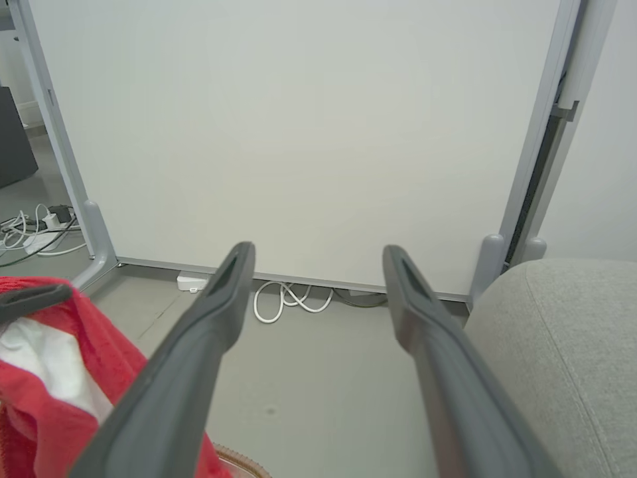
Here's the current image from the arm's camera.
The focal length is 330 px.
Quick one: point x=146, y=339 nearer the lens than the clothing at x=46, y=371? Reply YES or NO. NO.
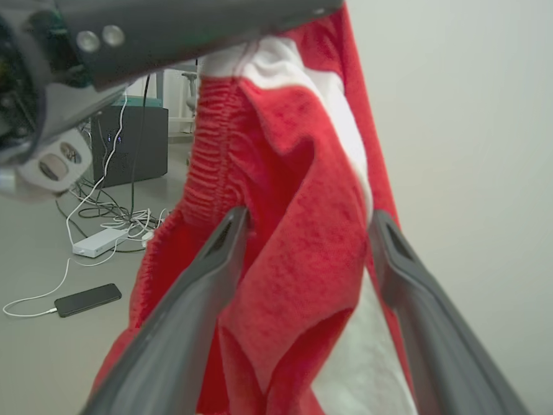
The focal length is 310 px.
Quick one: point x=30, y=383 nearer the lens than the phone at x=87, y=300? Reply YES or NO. YES.
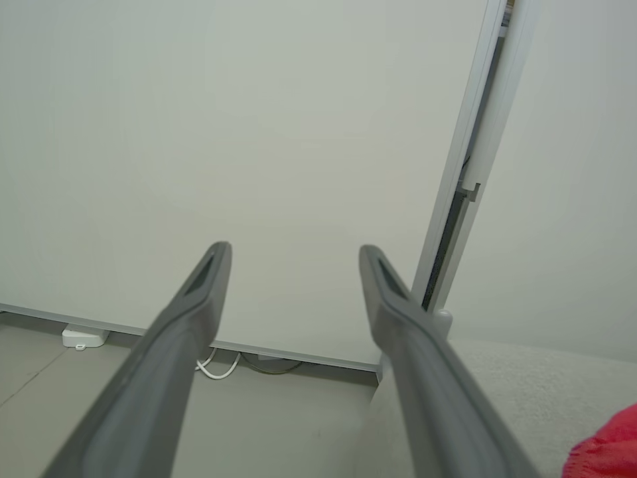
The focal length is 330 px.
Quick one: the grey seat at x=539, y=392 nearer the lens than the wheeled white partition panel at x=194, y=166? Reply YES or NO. YES.
